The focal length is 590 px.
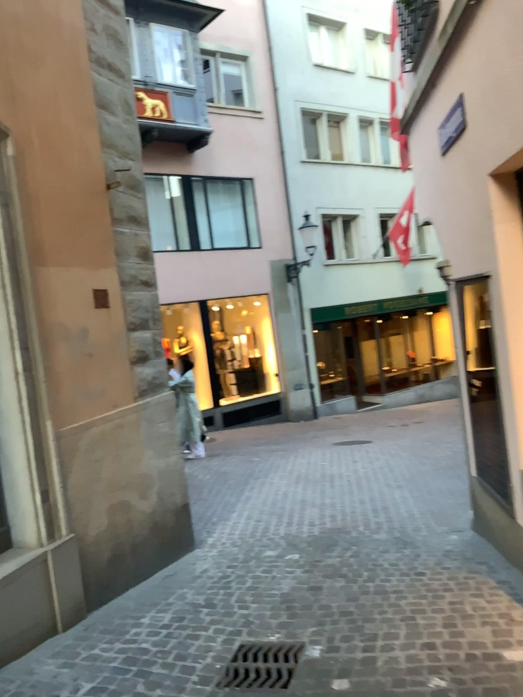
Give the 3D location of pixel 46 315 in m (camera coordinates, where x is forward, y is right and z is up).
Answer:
(3.67, -1.33, 0.21)

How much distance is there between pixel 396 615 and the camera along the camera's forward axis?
132 inches

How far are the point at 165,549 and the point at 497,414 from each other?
2.76 m

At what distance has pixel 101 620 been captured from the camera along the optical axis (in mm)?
3627

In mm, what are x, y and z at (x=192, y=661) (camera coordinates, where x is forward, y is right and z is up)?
(3064, -355, -1612)

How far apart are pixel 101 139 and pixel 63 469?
2.43 m

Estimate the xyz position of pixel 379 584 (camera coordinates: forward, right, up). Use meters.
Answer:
(3.83, 0.76, -1.52)

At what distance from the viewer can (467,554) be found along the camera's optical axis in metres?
4.23

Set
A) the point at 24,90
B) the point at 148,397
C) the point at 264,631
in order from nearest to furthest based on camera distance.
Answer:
the point at 264,631 < the point at 24,90 < the point at 148,397

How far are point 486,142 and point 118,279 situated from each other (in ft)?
8.88

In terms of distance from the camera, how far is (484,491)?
4.28 m

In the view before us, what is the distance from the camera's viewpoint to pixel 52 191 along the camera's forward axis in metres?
3.80

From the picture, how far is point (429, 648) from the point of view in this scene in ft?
9.59

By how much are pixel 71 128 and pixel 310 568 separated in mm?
3515

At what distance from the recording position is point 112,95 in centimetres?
464

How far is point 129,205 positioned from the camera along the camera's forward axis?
4.69m

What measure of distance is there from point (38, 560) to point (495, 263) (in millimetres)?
3154

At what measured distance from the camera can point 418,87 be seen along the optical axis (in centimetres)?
492

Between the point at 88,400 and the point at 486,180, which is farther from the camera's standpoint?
the point at 88,400

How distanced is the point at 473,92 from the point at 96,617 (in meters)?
3.92

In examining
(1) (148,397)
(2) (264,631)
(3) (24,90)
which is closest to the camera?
(2) (264,631)

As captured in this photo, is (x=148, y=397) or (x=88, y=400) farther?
(x=148, y=397)

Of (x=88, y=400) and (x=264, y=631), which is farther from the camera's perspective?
(x=88, y=400)
